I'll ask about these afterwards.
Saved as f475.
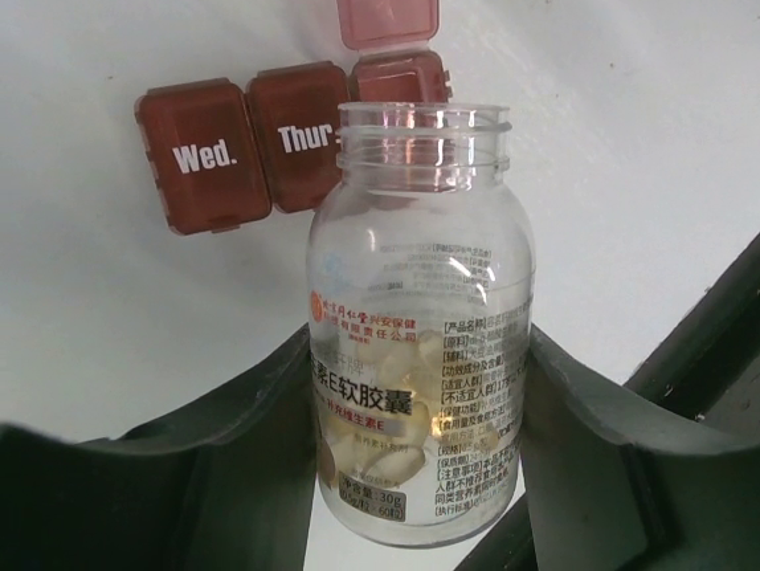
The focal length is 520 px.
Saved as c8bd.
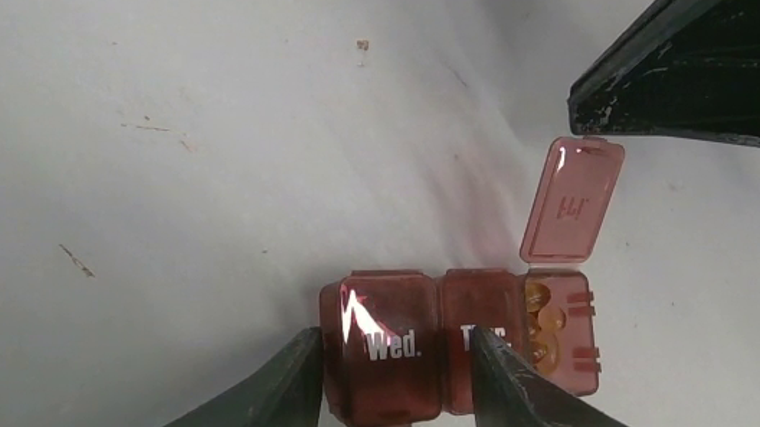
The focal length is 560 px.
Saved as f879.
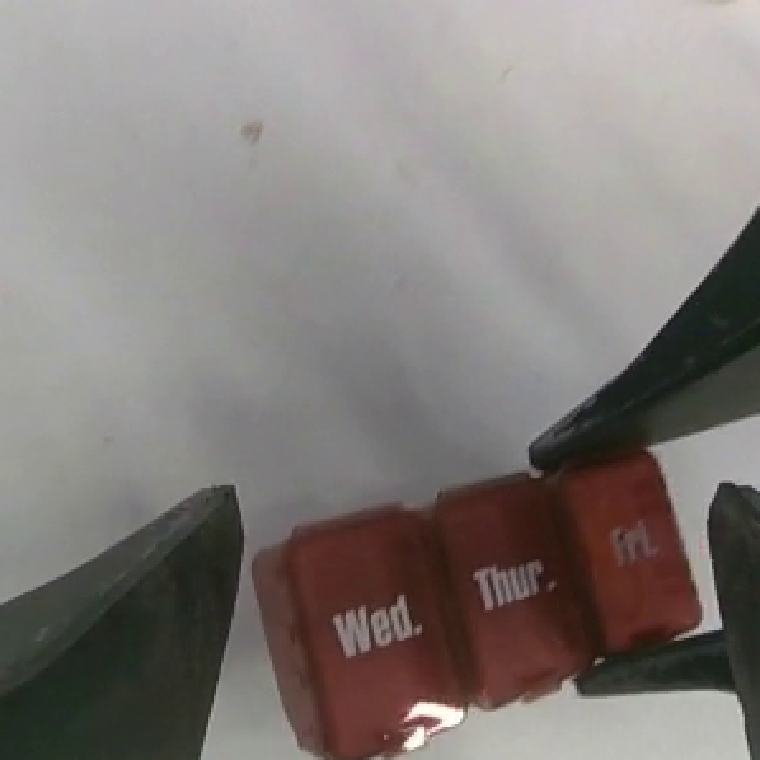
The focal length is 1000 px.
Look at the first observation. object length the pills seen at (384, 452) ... 1.3 centimeters
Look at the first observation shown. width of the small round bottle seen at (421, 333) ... 4.7 centimeters
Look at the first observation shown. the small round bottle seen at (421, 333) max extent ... 9.0 centimeters
